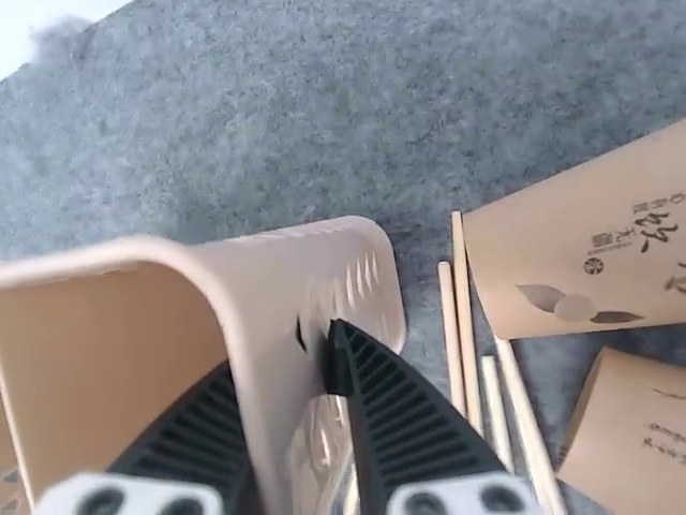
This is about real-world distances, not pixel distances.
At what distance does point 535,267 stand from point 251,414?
109 millimetres

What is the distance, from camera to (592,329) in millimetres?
167

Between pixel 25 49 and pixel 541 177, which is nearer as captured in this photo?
pixel 541 177

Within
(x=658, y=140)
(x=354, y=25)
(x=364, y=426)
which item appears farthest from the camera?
(x=354, y=25)

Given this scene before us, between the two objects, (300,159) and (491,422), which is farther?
(300,159)

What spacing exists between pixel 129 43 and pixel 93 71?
2.9cm

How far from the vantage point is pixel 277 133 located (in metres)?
0.255

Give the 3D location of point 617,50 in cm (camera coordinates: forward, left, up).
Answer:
(20.8, -11.3, 8.9)

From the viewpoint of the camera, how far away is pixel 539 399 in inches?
8.35

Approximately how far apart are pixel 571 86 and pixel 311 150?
125 mm

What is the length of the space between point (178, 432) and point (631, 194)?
0.452ft

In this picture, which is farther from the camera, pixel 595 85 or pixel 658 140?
pixel 595 85

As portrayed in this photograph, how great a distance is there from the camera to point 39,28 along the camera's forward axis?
0.930ft

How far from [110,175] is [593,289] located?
0.854 feet

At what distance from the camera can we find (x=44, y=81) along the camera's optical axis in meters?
0.301

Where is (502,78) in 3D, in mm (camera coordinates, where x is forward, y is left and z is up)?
(222, -68, 82)

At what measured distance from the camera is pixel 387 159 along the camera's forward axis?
237 millimetres

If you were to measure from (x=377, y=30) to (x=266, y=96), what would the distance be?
6.6 cm

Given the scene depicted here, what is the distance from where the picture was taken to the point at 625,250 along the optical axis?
147mm

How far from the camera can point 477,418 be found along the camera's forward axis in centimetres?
21.7

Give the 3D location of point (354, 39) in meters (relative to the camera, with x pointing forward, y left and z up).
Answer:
(0.244, 0.000, 0.110)

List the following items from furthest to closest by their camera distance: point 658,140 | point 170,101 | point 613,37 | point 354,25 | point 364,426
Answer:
point 170,101 > point 354,25 > point 613,37 > point 658,140 > point 364,426

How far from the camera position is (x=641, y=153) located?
0.149 metres
